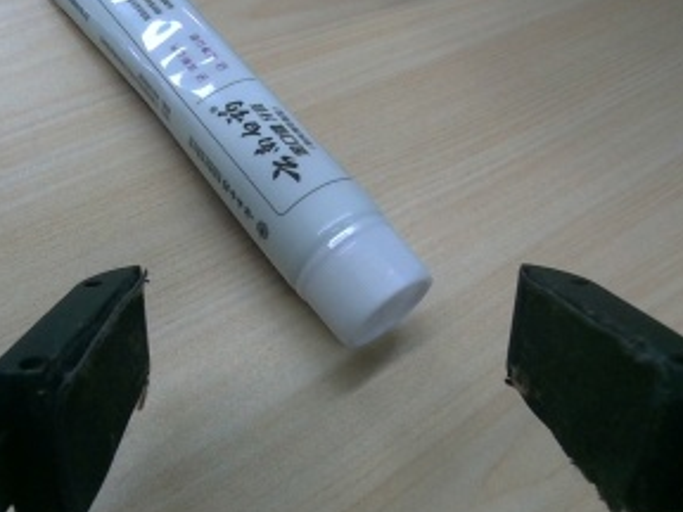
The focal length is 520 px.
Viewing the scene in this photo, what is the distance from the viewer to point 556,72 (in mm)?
213

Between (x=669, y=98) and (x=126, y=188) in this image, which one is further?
(x=669, y=98)

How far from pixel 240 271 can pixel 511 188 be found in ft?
0.31

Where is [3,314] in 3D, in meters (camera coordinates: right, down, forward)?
(-0.086, 0.015, 0.122)

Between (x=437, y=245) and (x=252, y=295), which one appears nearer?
(x=252, y=295)

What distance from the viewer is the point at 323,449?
0.12m

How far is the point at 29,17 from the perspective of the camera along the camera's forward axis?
0.18 meters

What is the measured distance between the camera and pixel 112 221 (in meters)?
0.14

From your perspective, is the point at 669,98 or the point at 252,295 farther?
the point at 669,98

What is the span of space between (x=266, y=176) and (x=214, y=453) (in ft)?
0.22

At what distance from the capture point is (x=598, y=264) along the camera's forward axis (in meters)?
0.17

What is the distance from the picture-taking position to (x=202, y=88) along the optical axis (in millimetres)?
142

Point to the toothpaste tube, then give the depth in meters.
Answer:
[262,162], 0.129 meters

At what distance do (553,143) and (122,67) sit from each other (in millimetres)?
150

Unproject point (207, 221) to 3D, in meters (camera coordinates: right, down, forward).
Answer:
(-0.039, -0.010, 0.148)

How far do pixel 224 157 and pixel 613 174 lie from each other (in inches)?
5.36

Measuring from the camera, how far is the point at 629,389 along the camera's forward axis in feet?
0.23

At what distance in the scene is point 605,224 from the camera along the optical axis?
0.575 feet
